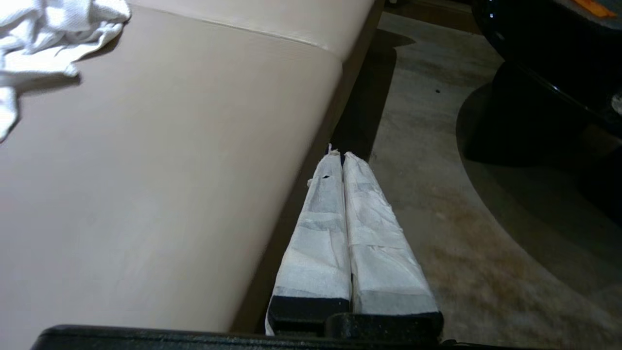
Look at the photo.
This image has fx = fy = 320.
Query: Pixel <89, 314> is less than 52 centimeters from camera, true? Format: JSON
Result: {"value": true}
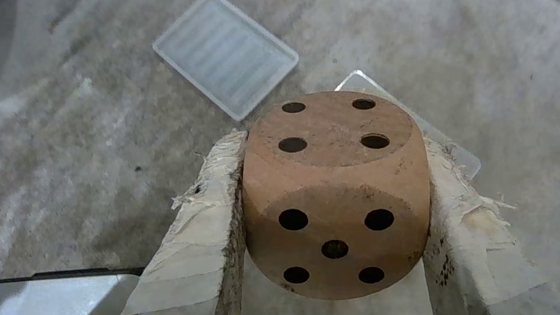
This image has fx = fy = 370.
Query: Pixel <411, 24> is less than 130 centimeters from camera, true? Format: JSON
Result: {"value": true}
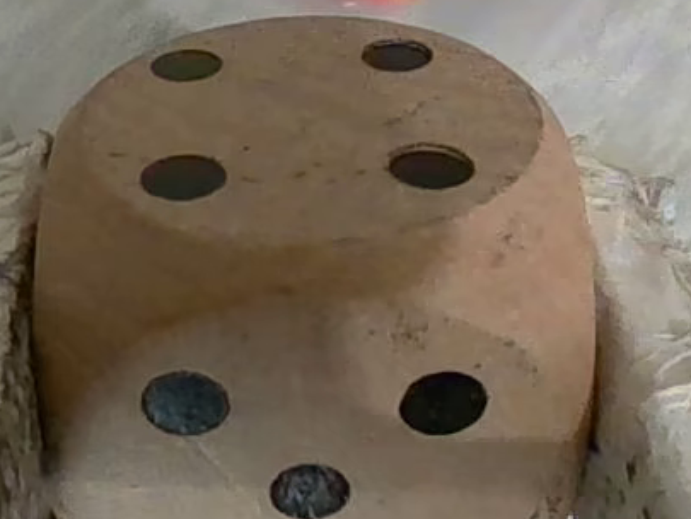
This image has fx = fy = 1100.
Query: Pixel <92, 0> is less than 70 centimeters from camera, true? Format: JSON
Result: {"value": true}
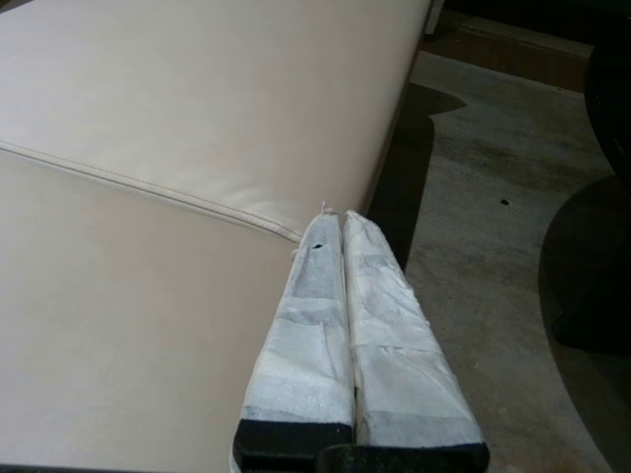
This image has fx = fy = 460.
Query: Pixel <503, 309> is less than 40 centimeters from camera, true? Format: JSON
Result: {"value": false}
